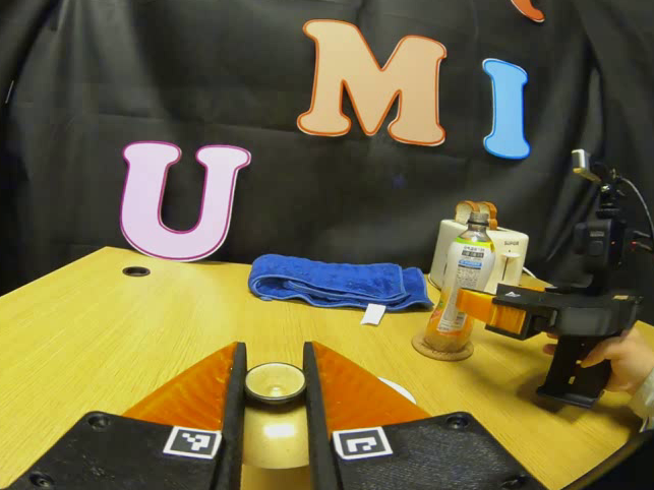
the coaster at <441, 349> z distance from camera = 386 mm
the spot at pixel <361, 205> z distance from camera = 727 mm
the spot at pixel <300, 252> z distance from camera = 747 mm
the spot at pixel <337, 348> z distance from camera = 400 mm
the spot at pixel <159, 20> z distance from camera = 535 mm
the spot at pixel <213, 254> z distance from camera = 708 mm
